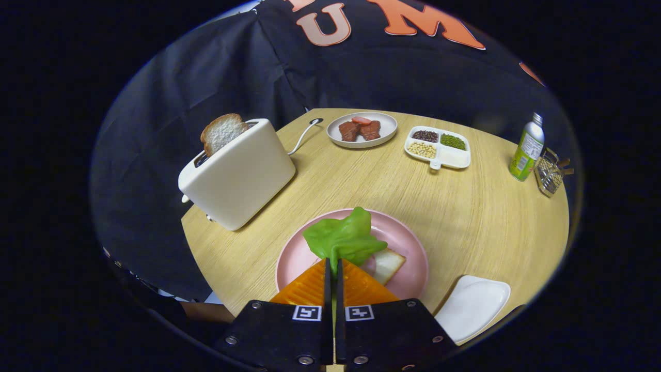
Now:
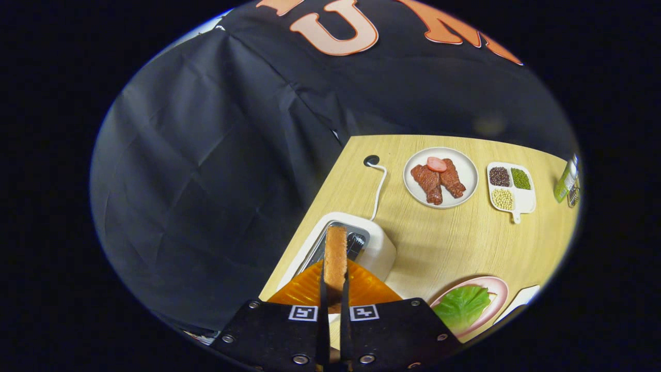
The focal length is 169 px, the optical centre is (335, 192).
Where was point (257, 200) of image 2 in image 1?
hidden
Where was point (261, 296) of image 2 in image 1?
[185, 217]
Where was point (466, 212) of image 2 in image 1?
[375, 154]
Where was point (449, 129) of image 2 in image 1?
[400, 111]
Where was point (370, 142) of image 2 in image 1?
[323, 112]
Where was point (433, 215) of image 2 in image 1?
[342, 154]
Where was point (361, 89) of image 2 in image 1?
[335, 73]
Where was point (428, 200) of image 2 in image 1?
[341, 142]
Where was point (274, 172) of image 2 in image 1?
hidden
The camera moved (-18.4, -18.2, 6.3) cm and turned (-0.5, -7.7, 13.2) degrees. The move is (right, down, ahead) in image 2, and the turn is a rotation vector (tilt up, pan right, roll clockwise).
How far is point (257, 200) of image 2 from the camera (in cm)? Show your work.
Match in image 1: hidden, so can't triangulate
Estimated depth ≈ 76.9 cm
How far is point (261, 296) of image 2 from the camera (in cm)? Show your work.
Match in image 1: (185, 217)
Lens distortion: too large to triangulate
Estimated depth ≈ 40.8 cm
